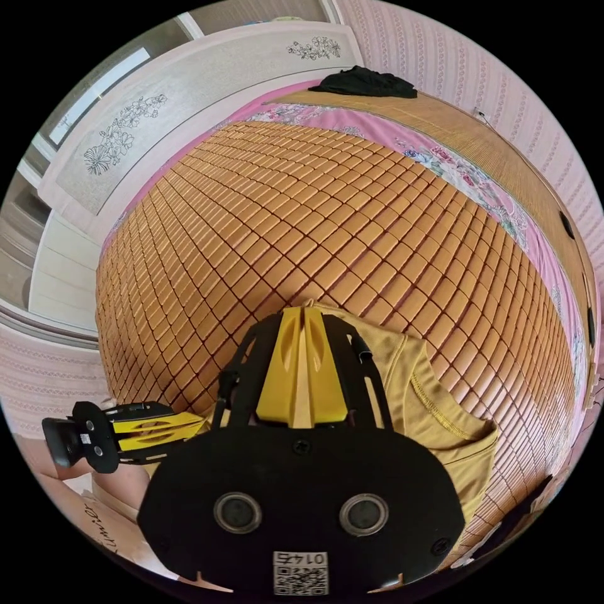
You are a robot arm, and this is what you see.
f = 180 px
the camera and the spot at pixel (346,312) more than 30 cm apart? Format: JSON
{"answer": false}
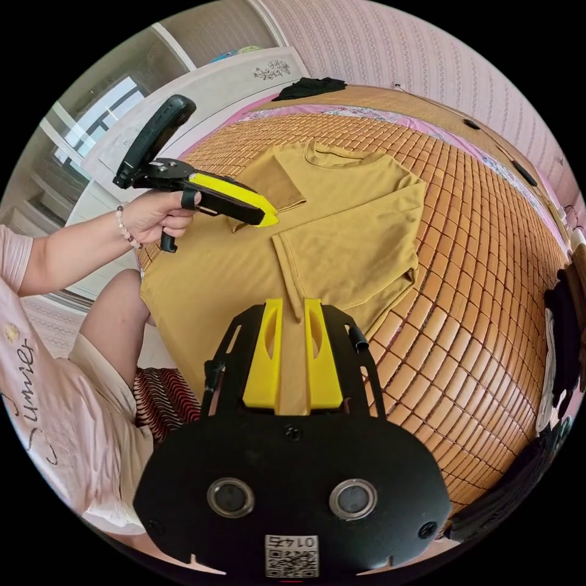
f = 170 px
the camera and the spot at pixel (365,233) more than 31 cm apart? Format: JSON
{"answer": false}
